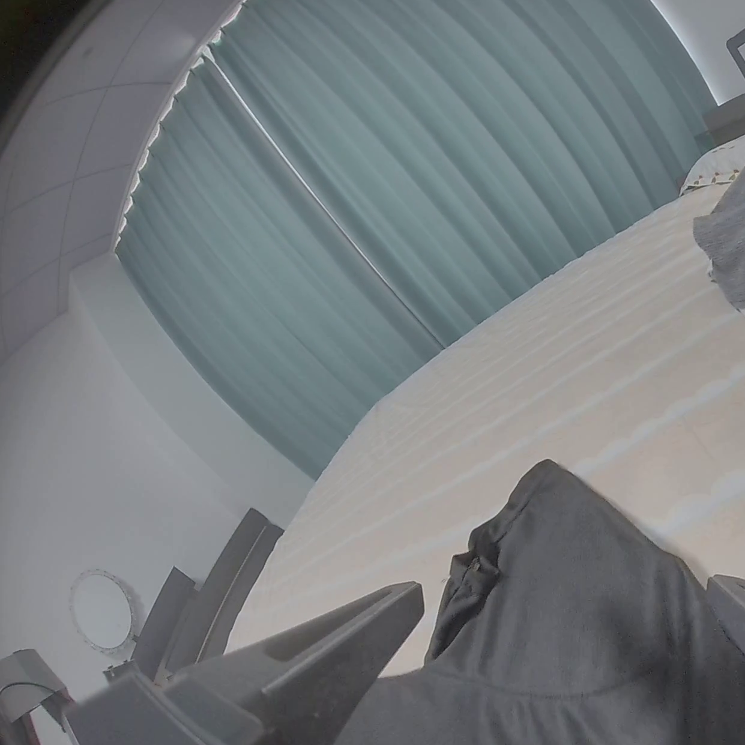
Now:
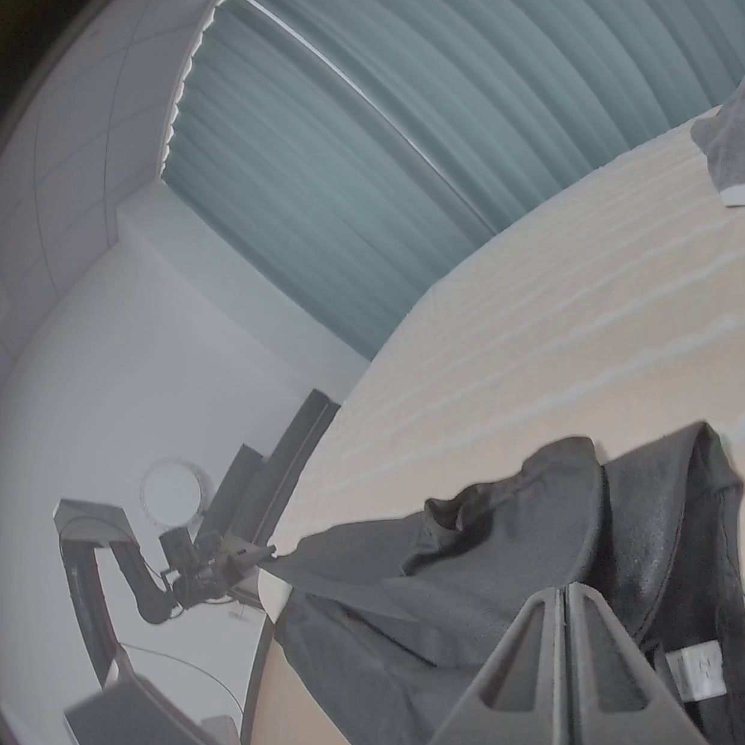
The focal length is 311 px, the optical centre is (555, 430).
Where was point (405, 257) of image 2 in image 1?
[350, 370]
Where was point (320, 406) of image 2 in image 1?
[257, 529]
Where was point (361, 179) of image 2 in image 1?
[306, 285]
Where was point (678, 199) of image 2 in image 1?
[680, 318]
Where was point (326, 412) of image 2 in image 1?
[265, 535]
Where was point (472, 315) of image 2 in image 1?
[422, 467]
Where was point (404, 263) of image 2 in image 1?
[349, 376]
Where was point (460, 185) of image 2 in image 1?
[407, 296]
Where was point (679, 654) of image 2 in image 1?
out of view
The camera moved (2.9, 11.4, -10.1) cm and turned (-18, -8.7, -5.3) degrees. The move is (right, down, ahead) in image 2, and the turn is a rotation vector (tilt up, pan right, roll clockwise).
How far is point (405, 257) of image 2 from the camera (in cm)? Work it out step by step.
Match in image 1: (350, 370)
Lens distortion: too large to triangulate
Depth: about 160.7 cm
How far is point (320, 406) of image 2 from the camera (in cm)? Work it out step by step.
Match in image 1: (257, 529)
Lens distortion: too large to triangulate
Depth: about 204.3 cm
